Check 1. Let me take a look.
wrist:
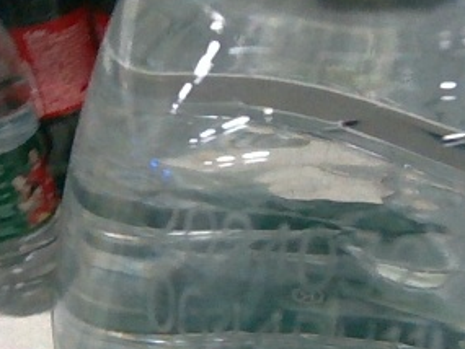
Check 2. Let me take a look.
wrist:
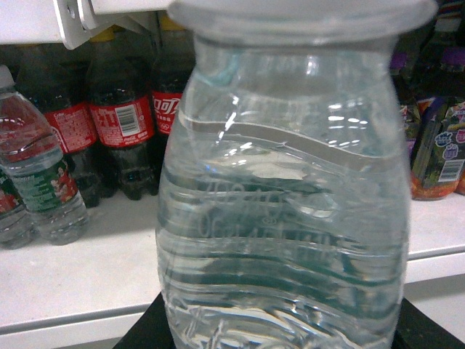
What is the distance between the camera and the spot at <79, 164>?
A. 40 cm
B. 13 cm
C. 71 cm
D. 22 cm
A. 40 cm

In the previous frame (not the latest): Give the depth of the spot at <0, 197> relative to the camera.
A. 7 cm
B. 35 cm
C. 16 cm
B. 35 cm

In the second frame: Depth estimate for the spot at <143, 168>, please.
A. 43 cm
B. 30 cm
A. 43 cm

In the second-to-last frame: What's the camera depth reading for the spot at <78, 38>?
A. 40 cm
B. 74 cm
A. 40 cm

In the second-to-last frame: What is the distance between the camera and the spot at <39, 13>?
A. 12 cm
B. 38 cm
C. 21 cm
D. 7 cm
B. 38 cm

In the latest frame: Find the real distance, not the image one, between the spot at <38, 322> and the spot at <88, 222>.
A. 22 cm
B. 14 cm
B. 14 cm

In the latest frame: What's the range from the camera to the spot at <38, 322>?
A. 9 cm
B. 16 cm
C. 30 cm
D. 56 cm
C. 30 cm

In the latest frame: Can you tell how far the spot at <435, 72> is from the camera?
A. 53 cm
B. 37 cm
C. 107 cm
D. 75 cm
B. 37 cm

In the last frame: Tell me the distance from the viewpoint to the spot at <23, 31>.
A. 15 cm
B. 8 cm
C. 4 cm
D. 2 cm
A. 15 cm

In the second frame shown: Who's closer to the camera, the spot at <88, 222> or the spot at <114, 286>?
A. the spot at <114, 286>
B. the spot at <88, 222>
A. the spot at <114, 286>

